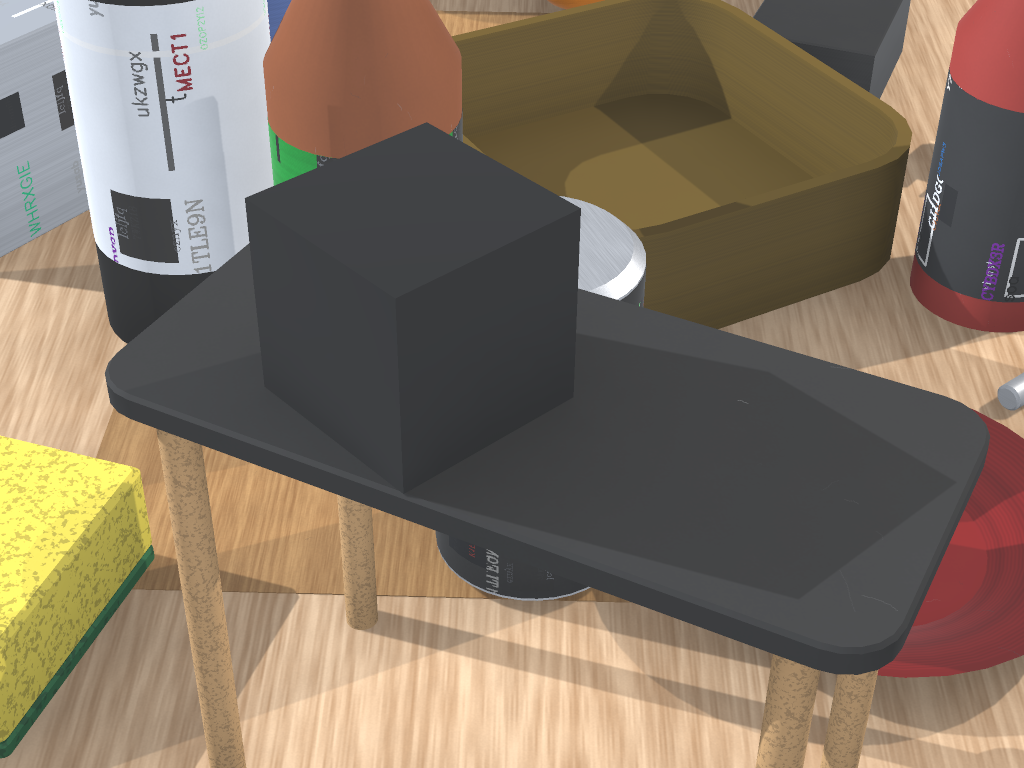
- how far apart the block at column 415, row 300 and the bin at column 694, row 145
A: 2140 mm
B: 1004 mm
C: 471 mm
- C: 471 mm
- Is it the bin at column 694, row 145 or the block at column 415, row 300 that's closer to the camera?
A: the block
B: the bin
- A: the block
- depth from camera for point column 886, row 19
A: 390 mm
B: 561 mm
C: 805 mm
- C: 805 mm
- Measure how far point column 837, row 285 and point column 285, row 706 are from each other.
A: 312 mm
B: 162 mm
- A: 312 mm
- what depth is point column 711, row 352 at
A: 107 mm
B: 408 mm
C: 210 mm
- B: 408 mm
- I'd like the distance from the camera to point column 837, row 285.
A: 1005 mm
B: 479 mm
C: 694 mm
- C: 694 mm
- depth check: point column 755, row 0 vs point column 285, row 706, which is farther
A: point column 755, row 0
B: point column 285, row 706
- A: point column 755, row 0
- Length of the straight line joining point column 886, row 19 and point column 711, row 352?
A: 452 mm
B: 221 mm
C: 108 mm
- A: 452 mm
